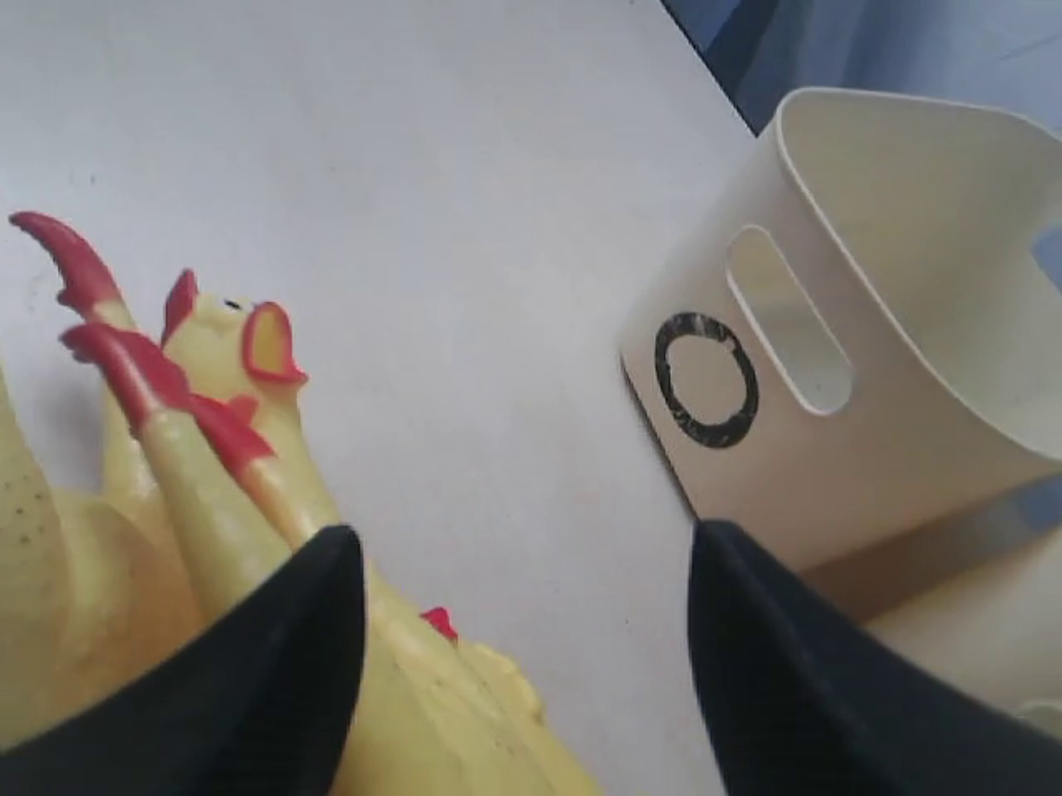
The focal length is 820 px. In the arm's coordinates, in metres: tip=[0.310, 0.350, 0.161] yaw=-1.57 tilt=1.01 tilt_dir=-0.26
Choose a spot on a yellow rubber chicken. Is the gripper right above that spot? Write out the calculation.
Yellow rubber chicken: pixel (448, 720)
Spot straight below the gripper: (422, 662)
Offset right in the picture: about 0.010 m
Offset up in the picture: about -0.008 m
Picture right, in the arm's axes = (cos(yaw), sin(yaw)) = (cos(-1.57), sin(-1.57)) = (0.001, -1.000)
Picture up, in the arm's axes = (-sin(yaw), cos(yaw)) = (1.000, 0.001)
Move = offset right * picture right + offset up * picture up = 0.010 * (0.001, -1.000) + (-0.008) * (1.000, 0.001) = (-0.008, -0.010) m
Goal = tip + move = (0.310, 0.350) + (-0.008, -0.010) = (0.302, 0.340) m
Length of the move = sqrt((-0.008)^2 + (-0.010)^2) = 0.013 m
Lined up (within 0.02 m)? 0.013 < 0.02, so yes
